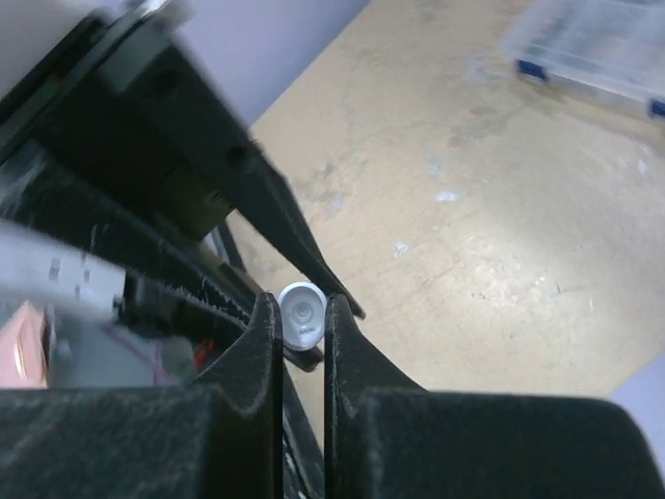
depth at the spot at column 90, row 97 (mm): 121
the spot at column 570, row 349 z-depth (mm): 355
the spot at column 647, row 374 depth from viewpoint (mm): 322
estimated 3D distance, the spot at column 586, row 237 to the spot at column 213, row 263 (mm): 327
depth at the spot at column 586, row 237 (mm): 376
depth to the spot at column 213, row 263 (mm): 167
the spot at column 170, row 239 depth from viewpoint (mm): 149
